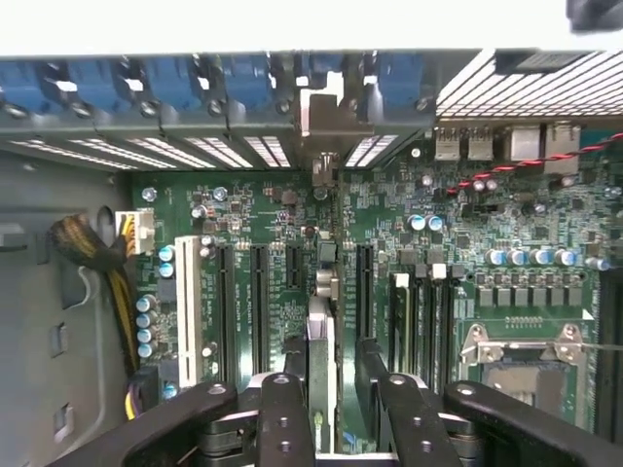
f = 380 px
- Camera-wise, point column 31, row 259 or the green motherboard at column 458, row 242, which is closer?
= point column 31, row 259
- Depth reading at the empty processor socket at column 521, row 355 in metres?
= 0.226
- How far does the camera sit from point column 232, row 380 in metres?
= 0.230
- Camera-wise, point column 87, row 152 or point column 164, row 330, which is closer?
= point column 87, row 152
- Depth reading at point column 227, row 376 in metres?
= 0.230
- what is distance of point column 586, row 328 to the camera
Answer in metres.
= 0.226
- Estimate the real-world distance between point column 232, row 380 and the green motherboard at column 458, row 242. Answer in metres.
= 0.157
- How far away does point column 423, row 231 sit from the point where this was shot in metres?
= 0.224
